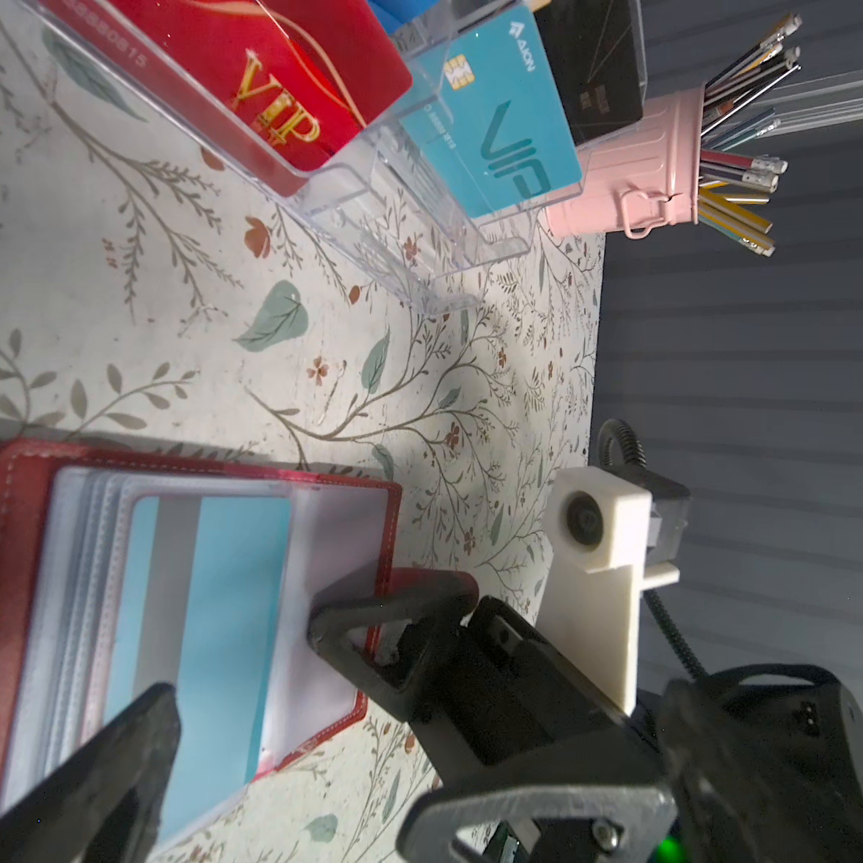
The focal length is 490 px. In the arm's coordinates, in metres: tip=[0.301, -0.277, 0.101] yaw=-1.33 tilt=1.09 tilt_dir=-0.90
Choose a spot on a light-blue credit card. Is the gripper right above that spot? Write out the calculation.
Light-blue credit card: at (218, 621)
Going straight down, the gripper lands at: (176, 624)
Offset right in the picture: about 0.013 m
Offset up in the picture: about -0.005 m
Picture right, in the arm's axes = (cos(yaw), sin(yaw)) = (cos(-1.33), sin(-1.33)) = (0.238, -0.971)
Picture up, in the arm's axes = (-sin(yaw), cos(yaw)) = (0.971, 0.238)
Move = offset right * picture right + offset up * picture up = 0.013 * (0.238, -0.971) + (-0.005) * (0.971, 0.238) = (-0.002, -0.014) m
New position = tip + move = (0.301, -0.277) + (-0.002, -0.014) = (0.299, -0.291) m
Distance to move = sqrt((-0.002)^2 + (-0.014)^2) = 0.014 m
Lined up (within 0.02 m)? 0.014 < 0.02, so yes
